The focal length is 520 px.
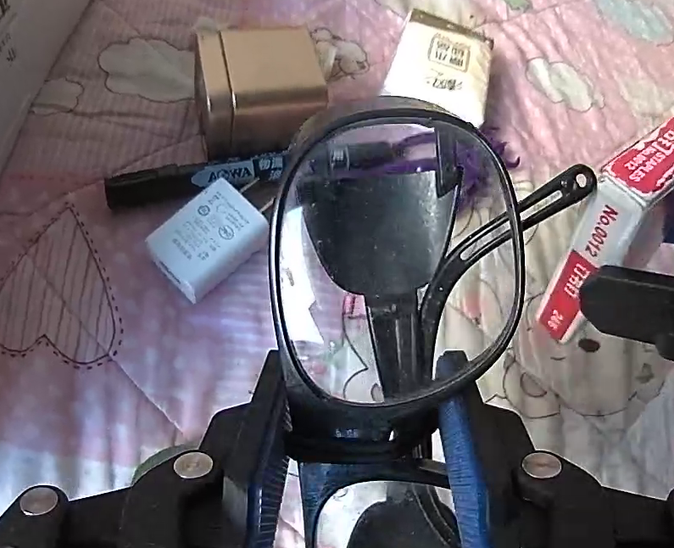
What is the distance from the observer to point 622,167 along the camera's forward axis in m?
0.10

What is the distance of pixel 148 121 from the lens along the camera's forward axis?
23.6 centimetres

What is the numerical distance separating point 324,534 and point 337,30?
26.8cm

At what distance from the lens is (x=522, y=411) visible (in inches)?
8.70

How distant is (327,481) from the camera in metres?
0.11

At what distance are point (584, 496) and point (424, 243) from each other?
5.7cm

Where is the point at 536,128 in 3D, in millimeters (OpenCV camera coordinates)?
(121, -87, 294)

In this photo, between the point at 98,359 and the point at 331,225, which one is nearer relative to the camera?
the point at 331,225

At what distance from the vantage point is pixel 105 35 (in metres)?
0.25

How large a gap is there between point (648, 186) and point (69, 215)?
0.711 ft

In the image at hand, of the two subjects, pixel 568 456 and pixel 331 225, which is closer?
pixel 331 225

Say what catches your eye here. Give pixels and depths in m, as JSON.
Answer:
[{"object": "white plug charger", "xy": [206, 242], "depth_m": 0.201}]

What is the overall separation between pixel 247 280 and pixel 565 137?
0.21 meters

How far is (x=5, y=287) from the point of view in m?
0.19

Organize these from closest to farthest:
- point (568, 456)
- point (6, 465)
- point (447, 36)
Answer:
1. point (6, 465)
2. point (568, 456)
3. point (447, 36)

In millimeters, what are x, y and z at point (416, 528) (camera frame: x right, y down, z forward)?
(17, 58, 109)

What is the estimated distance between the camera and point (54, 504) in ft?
0.23

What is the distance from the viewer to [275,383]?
107 mm
